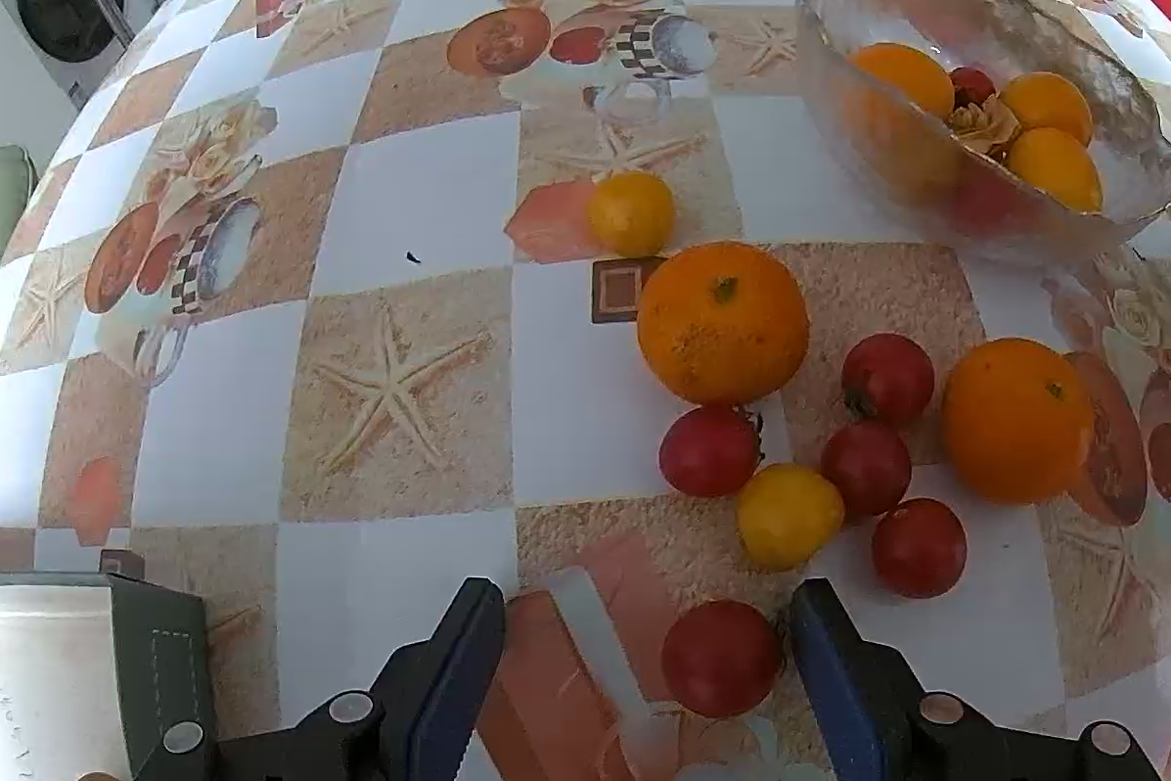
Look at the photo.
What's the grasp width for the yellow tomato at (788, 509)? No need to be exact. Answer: 2 centimeters
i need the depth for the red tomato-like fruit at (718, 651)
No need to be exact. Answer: 10 centimeters
